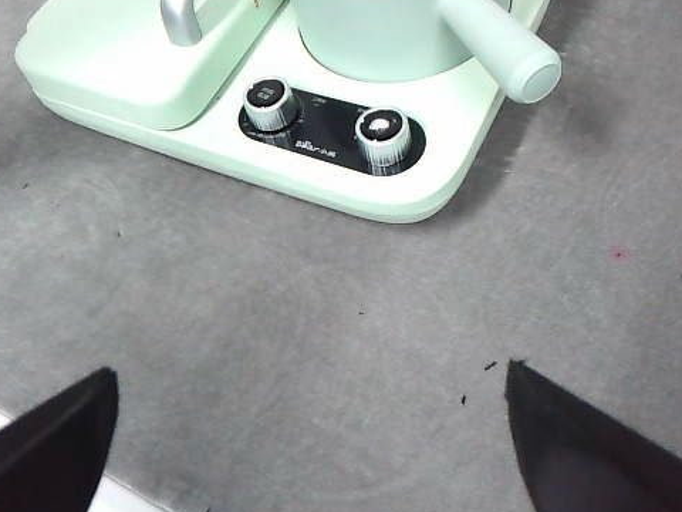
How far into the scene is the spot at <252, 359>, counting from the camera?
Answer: About 41.0 cm
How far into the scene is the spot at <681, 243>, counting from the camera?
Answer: About 40.1 cm
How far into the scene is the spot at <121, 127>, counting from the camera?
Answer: About 47.1 cm
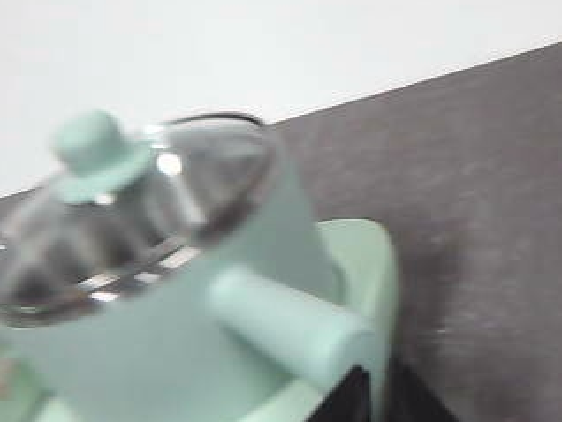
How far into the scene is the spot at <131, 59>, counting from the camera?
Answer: About 83.2 cm
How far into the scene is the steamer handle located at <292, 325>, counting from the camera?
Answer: About 29.7 cm
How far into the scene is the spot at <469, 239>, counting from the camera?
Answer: About 50.6 cm
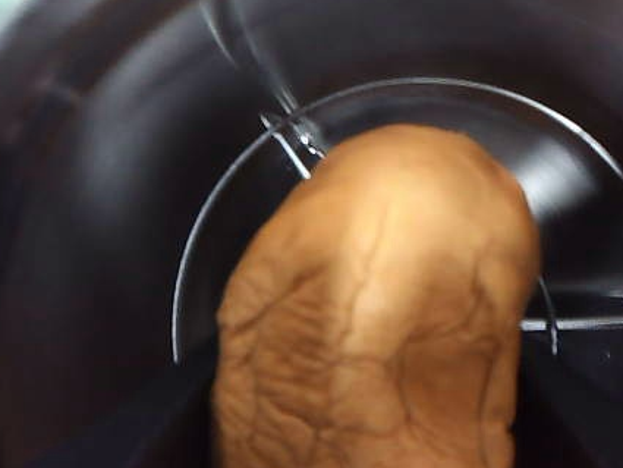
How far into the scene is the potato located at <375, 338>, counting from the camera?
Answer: About 9.1 cm
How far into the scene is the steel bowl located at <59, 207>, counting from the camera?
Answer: About 14.1 cm
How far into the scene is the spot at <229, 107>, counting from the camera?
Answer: About 15.8 cm
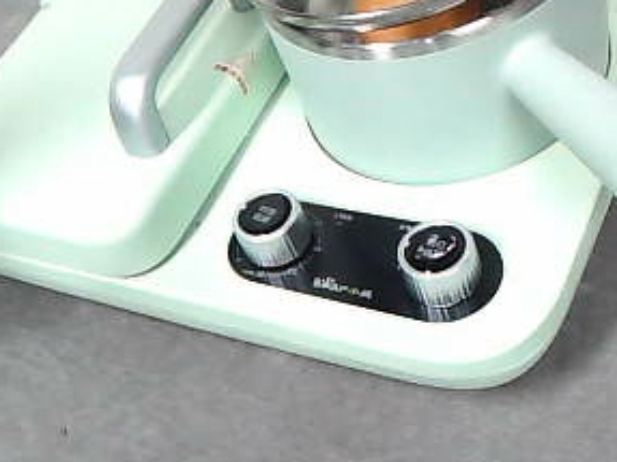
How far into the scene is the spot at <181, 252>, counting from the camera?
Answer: About 47.7 cm
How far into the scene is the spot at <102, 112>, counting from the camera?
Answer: About 50.9 cm
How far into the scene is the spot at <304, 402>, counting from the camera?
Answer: About 46.5 cm
